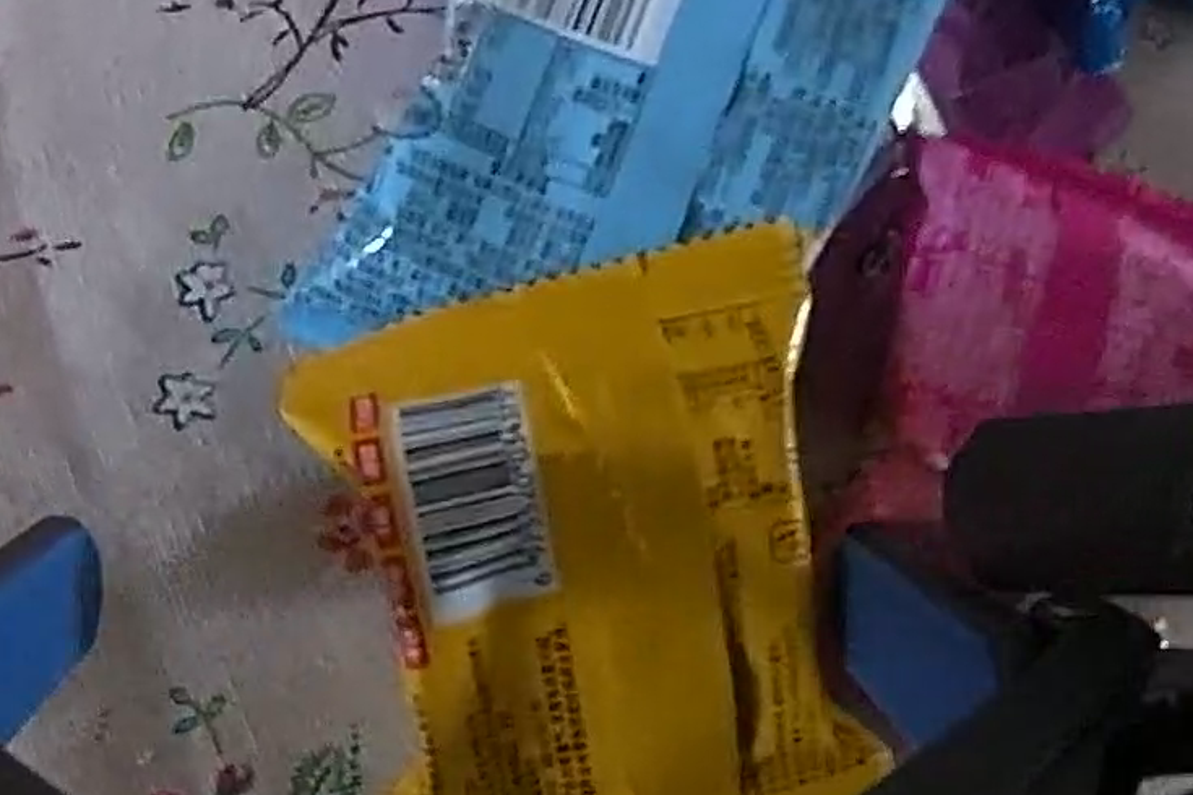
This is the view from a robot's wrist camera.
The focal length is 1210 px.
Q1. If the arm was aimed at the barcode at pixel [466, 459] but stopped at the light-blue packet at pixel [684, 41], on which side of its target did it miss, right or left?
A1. right

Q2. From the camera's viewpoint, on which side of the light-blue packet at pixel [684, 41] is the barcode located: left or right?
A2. left

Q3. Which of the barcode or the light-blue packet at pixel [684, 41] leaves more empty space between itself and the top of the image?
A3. the barcode

